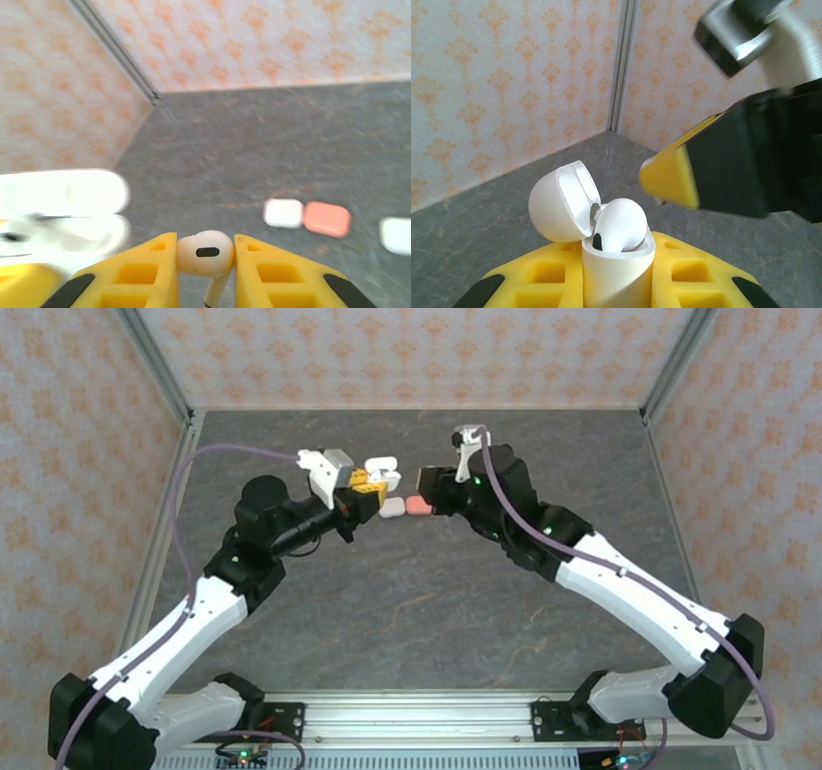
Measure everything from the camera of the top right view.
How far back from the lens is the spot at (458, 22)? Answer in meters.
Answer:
0.447
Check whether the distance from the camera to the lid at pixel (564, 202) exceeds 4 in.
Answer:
No
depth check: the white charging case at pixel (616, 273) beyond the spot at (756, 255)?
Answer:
No
